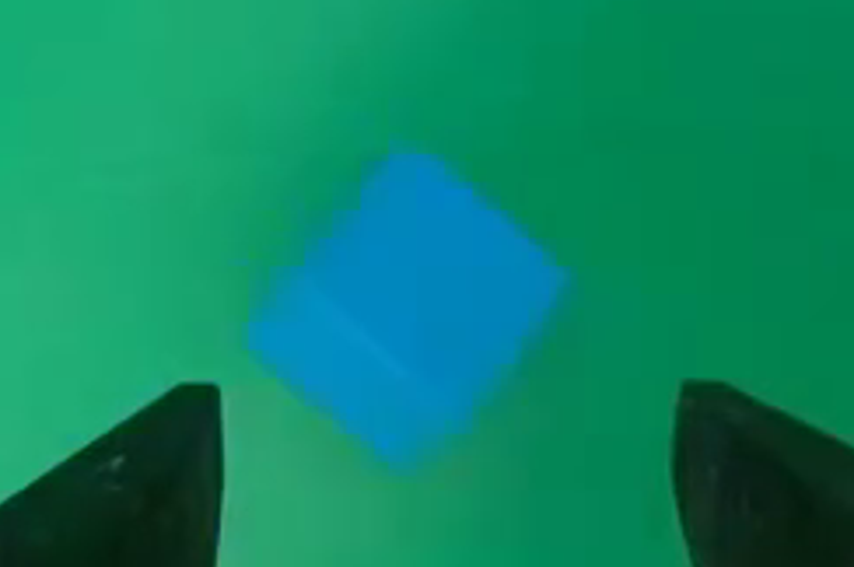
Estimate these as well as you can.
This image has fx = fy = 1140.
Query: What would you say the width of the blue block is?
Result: 3.5 centimeters
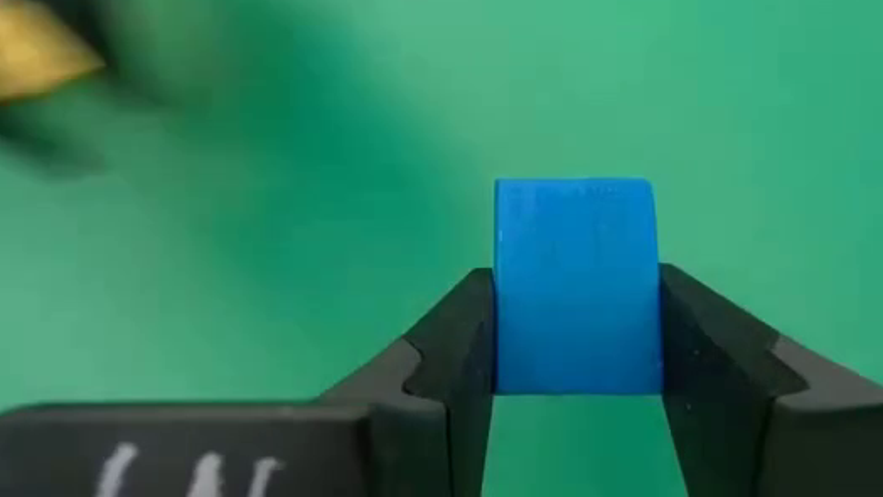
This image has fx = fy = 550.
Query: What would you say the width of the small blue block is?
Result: 2.8 centimeters
